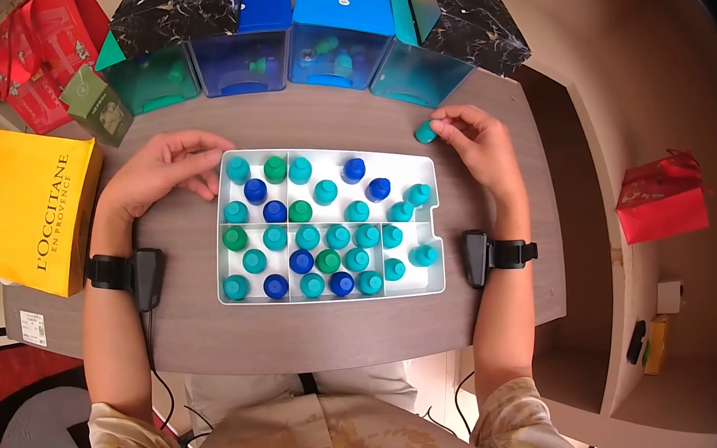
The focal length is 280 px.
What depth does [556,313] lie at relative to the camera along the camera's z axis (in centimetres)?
41.0

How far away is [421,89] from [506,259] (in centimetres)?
28.1

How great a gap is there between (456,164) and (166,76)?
0.46 meters

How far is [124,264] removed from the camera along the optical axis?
0.22m

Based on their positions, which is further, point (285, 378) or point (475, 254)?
point (285, 378)

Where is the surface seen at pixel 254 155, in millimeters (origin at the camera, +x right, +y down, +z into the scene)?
(-124, -85, 318)

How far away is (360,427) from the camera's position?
0.987 ft

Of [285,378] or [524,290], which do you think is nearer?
[524,290]

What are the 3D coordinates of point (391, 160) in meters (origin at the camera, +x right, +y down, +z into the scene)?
(0.042, -0.081, 0.350)

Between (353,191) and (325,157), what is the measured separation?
5.4 cm

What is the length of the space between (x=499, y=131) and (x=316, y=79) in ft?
0.84

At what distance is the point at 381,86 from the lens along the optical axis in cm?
38.6

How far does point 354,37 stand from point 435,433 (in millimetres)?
547

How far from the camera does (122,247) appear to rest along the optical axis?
0.739 ft

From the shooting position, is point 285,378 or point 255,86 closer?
point 255,86

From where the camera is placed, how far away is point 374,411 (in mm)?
332

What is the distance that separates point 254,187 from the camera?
281 mm

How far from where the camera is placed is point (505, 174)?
0.31 metres

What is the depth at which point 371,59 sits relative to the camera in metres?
0.36

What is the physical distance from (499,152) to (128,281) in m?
0.45

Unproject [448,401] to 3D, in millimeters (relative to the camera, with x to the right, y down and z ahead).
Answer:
(416, 781, 1028)
